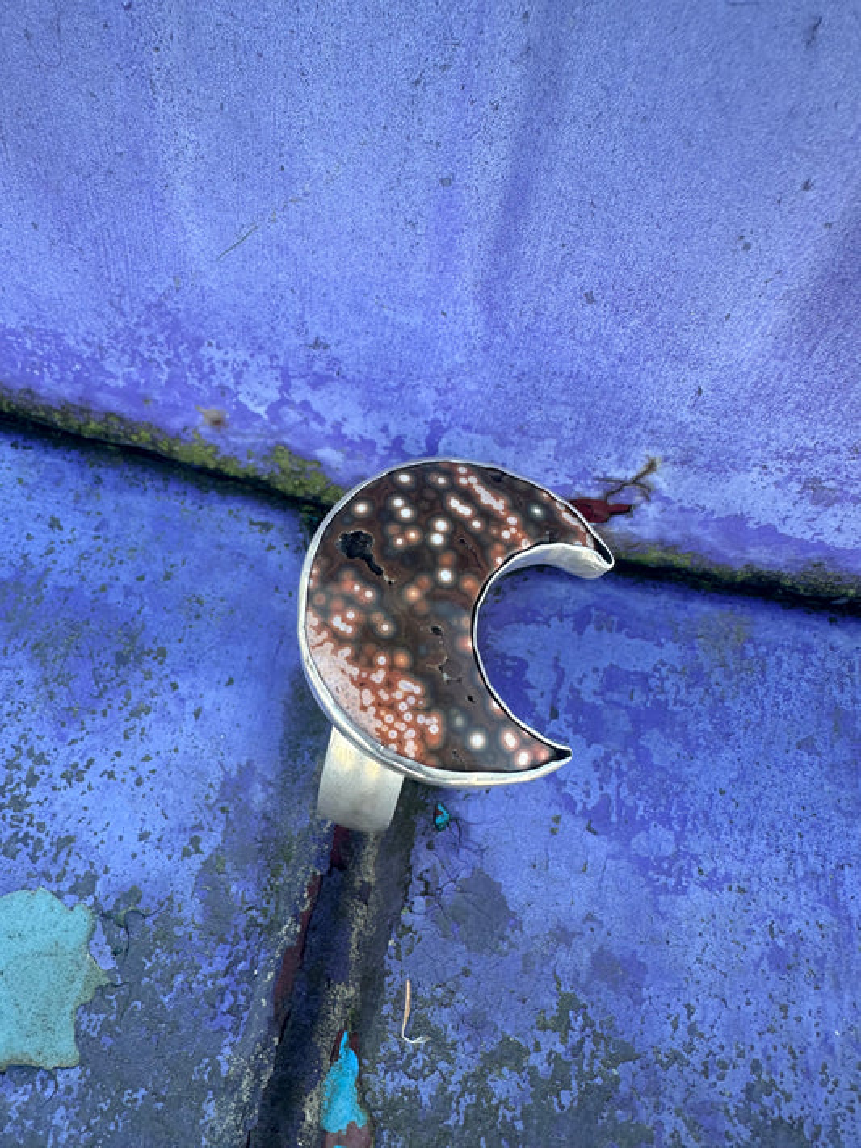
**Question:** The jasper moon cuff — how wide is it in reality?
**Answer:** 31 mm

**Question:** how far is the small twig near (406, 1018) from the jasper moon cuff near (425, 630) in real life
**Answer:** 45 mm

